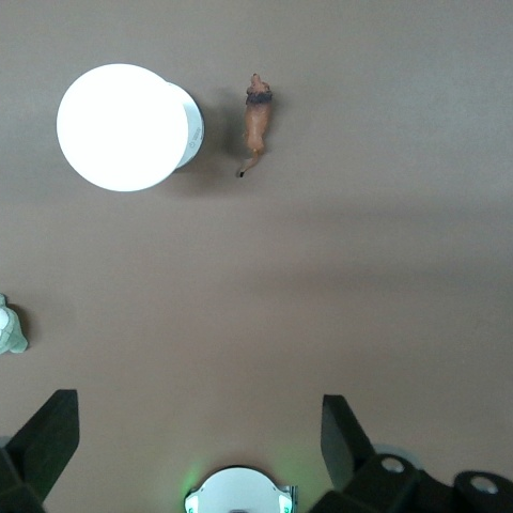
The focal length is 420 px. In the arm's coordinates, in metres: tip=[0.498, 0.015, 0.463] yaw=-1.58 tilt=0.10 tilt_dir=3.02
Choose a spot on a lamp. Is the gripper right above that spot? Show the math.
Lamp: pixel (129, 125)
Spot straight below the gripper: (223, 245)
Error right in the picture ≈ -0.076 m
Error up in the picture ≈ 0.145 m
Picture right, in the arm's axes = (cos(yaw), sin(yaw)) = (cos(-1.58), sin(-1.58)) = (-0.009, -1.000)
Picture up, in the arm's axes = (-sin(yaw), cos(yaw)) = (1.000, -0.009)
Move = error right × picture right + error up × picture up = -0.076 × (-0.009, -1.000) + 0.145 × (1.000, -0.009) = (0.146, 0.075) m
Goal = tip + move = (0.498, 0.015) + (0.146, 0.075) = (0.644, 0.090) m
Distance to move = √(0.146² + 0.075²) = 0.164 m
Lined up (within 0.02 m)? 0.164 ≥ 0.02, so no
